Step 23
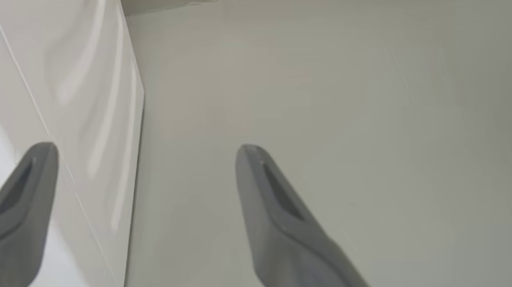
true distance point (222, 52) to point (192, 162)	30.8 cm
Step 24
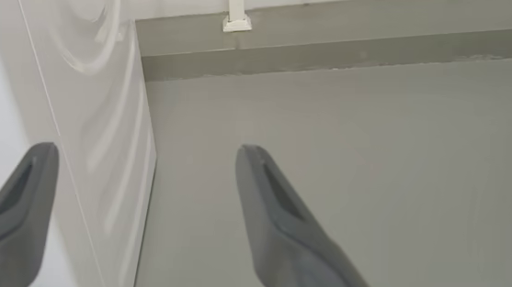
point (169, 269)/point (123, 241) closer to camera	point (123, 241)
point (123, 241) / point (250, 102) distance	56.4 cm
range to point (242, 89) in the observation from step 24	112.7 cm
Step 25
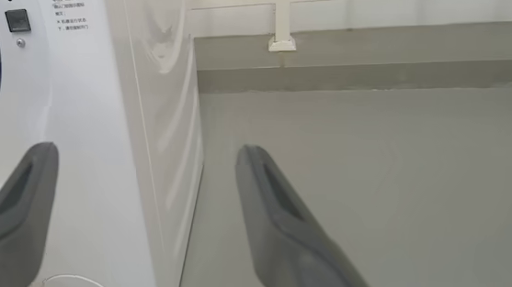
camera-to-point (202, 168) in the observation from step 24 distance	87.2 cm
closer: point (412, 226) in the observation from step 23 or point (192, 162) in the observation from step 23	point (412, 226) in the observation from step 23
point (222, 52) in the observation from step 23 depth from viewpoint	90.6 cm
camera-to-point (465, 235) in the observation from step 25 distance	83.4 cm
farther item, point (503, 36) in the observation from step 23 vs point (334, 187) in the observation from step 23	point (503, 36) in the observation from step 23
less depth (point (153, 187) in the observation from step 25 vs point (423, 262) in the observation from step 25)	point (153, 187) in the observation from step 25
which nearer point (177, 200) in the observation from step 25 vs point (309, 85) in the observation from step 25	point (177, 200) in the observation from step 25
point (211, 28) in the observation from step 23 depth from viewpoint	98.6 cm
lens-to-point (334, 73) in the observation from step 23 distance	82.8 cm
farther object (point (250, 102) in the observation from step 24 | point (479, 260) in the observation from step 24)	point (250, 102) in the observation from step 24
